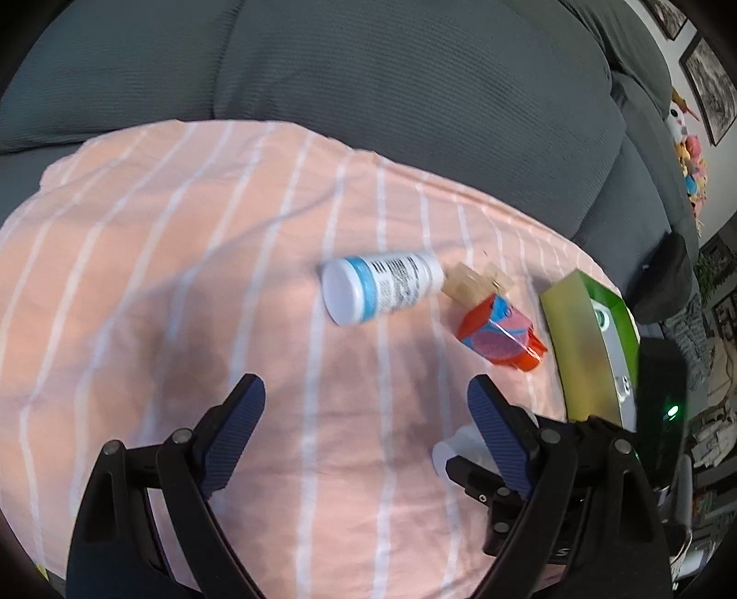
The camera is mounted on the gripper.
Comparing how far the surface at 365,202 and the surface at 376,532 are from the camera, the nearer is the surface at 376,532.
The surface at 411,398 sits 21 cm from the camera.
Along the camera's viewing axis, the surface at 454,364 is 24 cm out.
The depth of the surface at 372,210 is 31 cm.
